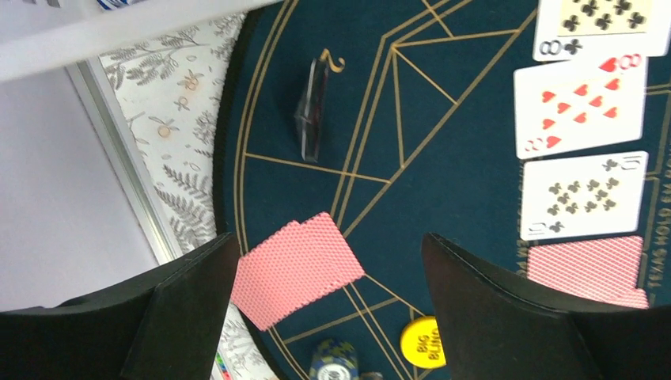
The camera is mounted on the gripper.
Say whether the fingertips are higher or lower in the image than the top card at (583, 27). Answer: lower
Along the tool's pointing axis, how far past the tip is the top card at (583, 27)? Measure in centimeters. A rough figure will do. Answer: around 15 centimetres
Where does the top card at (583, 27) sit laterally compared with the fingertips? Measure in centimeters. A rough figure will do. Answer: 16 centimetres to the right
